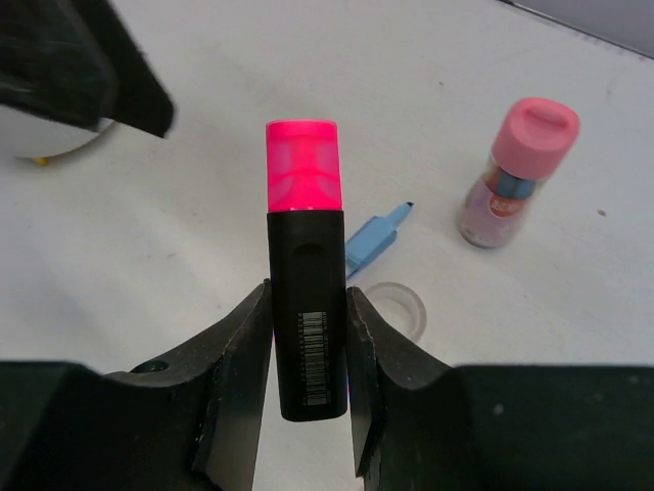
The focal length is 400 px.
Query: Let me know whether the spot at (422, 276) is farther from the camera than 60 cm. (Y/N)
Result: N
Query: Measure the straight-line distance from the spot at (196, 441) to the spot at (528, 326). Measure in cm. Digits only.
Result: 29.7
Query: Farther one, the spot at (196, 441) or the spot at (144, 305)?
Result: spot at (144, 305)
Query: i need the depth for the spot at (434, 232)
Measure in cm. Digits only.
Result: 34.3
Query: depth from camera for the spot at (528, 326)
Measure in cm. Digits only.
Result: 30.0
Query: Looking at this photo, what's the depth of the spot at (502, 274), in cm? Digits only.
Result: 32.2
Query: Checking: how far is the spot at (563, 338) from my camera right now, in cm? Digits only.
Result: 29.5
